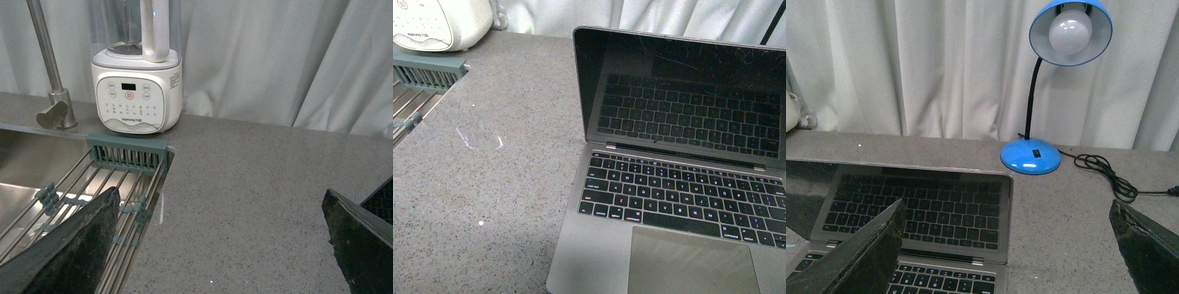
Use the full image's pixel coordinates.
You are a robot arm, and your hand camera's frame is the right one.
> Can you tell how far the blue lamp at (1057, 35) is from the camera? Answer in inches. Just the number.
14.5
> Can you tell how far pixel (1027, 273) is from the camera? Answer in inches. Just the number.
13.5
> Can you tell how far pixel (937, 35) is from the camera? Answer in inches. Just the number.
22.6
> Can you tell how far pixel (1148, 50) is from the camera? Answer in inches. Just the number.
20.6
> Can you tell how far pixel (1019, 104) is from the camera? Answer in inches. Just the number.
24.5
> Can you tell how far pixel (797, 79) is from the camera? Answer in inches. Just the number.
27.7
